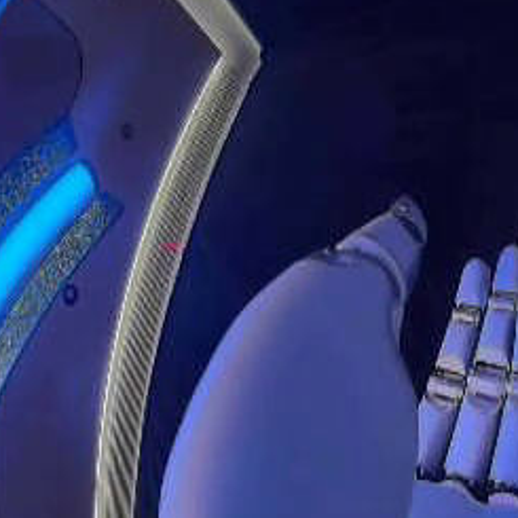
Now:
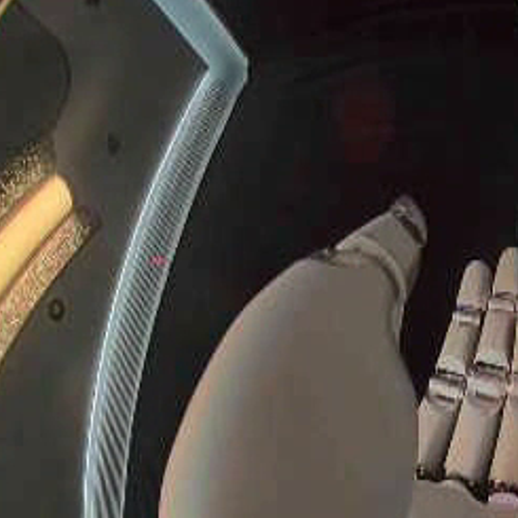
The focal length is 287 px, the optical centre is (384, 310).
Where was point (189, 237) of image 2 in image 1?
[202, 223]
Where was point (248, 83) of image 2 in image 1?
[261, 69]
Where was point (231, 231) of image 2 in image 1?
[245, 217]
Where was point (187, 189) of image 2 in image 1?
[199, 175]
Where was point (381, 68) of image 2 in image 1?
[395, 57]
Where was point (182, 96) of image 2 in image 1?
[195, 83]
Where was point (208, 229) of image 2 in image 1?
[221, 215]
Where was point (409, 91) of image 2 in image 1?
[423, 81]
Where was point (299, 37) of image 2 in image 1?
[311, 24]
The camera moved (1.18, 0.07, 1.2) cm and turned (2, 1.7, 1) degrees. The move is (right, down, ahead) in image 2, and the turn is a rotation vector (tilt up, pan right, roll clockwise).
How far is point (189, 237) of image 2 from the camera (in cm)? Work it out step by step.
Match in image 1: (202, 223)
Lens distortion: too large to triangulate
Depth by eye ≈ 103.9 cm
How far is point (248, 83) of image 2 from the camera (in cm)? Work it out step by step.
Match in image 1: (261, 69)
Lens distortion: too large to triangulate
Depth by eye ≈ 125.4 cm
